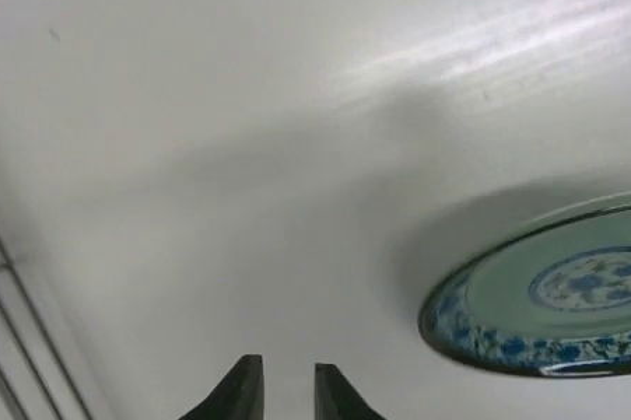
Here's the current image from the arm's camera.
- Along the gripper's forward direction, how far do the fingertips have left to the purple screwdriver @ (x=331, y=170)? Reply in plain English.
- I can't tell, because I don't see any purple screwdriver.
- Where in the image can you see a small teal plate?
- (x=585, y=286)
